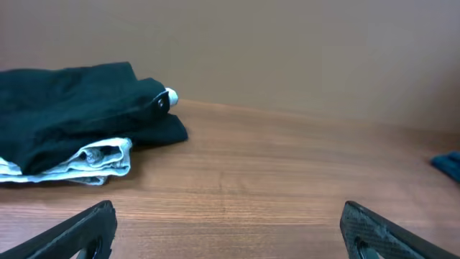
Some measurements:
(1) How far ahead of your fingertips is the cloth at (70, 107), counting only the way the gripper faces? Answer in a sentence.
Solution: Ignoring sideways offset, the cloth at (70, 107) is ahead of the fingertips along the tool axis by 23.1 cm.
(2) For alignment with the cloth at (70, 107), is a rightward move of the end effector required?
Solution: No
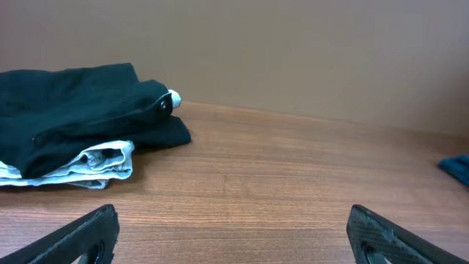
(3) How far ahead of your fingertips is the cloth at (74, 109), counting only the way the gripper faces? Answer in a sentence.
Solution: Ignoring sideways offset, the cloth at (74, 109) is ahead of the fingertips along the tool axis by 23.2 cm.
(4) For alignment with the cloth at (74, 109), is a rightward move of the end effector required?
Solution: No
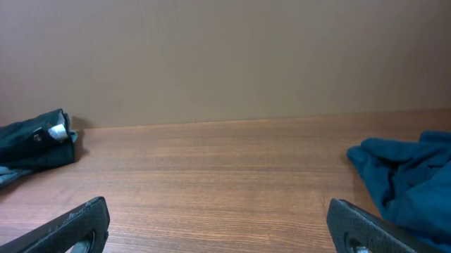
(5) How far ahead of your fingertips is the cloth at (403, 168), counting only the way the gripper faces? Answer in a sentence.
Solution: Ignoring sideways offset, the cloth at (403, 168) is ahead of the fingertips along the tool axis by 18.7 cm.
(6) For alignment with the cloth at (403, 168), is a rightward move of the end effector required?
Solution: Yes
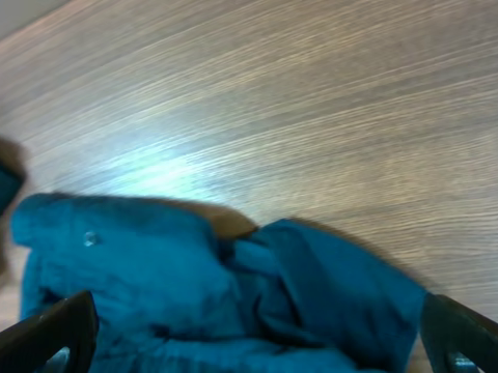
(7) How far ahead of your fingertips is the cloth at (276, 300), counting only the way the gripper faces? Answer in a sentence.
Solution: Ignoring sideways offset, the cloth at (276, 300) is ahead of the fingertips along the tool axis by 15.3 cm.
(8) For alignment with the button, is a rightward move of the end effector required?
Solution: No
